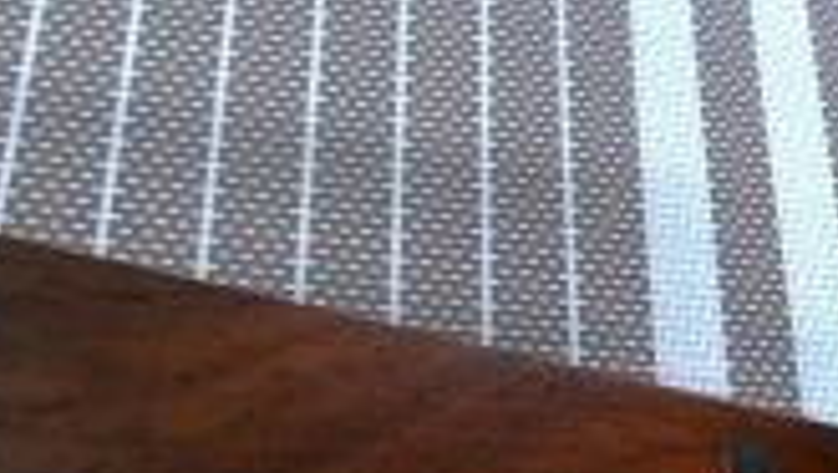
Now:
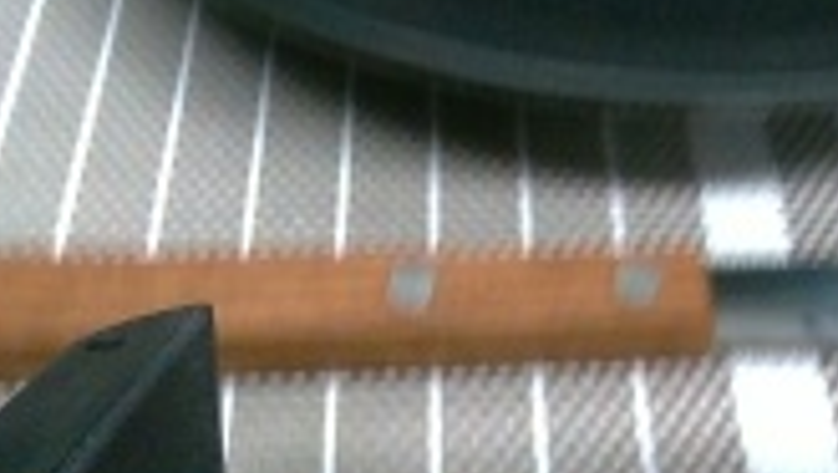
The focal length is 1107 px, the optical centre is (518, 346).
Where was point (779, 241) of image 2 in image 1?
out of view
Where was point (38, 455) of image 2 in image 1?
on the gripper
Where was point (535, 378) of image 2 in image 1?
out of view
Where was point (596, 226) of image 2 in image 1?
out of view
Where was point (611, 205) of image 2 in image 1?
out of view
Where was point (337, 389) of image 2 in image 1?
out of view
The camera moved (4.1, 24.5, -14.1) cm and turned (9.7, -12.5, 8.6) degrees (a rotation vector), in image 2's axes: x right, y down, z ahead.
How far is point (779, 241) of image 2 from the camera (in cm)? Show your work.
In image 1: out of view, so can't triangulate
Estimated depth: about 15.3 cm
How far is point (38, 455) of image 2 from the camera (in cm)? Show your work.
In image 1: it moves with the camera, so can't triangulate
Estimated depth: about 7.2 cm
